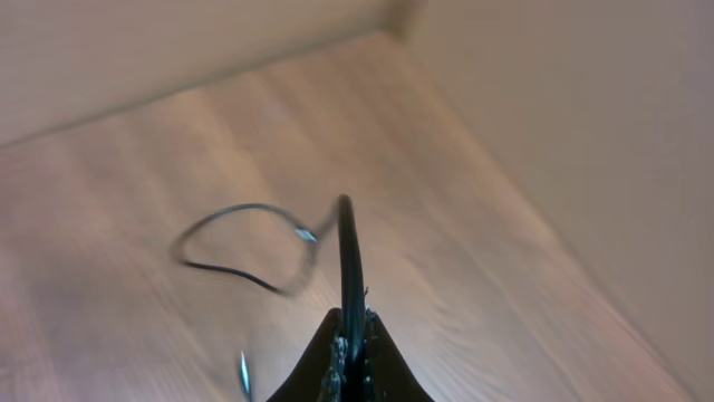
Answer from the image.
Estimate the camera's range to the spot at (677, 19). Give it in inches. 15.1 inches.
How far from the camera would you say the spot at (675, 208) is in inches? 18.0 inches.
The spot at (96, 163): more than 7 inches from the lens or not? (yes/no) Yes.
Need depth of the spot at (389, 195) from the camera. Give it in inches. 21.9 inches.
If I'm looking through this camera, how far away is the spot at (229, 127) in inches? 21.0 inches.
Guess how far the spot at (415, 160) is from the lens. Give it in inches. 23.6 inches.
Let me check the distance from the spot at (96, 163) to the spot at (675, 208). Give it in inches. 29.3 inches.
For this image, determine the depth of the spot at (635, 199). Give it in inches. 19.3 inches.
